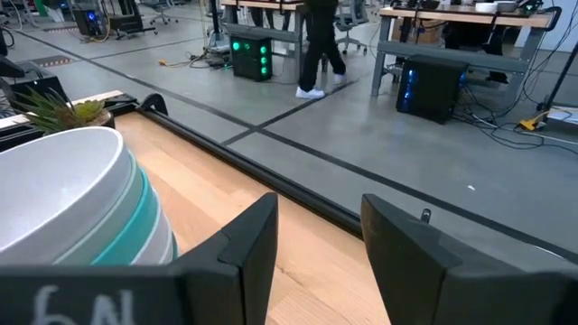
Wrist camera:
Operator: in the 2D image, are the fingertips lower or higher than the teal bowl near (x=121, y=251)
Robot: higher
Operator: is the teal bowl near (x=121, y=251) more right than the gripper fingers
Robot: no
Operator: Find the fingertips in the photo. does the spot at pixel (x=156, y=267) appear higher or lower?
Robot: lower
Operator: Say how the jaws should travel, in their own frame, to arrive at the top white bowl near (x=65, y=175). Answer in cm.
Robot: left 20 cm / down 4 cm / forward 13 cm
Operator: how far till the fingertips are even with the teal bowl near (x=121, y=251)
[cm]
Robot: 5 cm
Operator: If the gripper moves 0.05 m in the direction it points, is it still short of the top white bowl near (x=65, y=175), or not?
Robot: yes
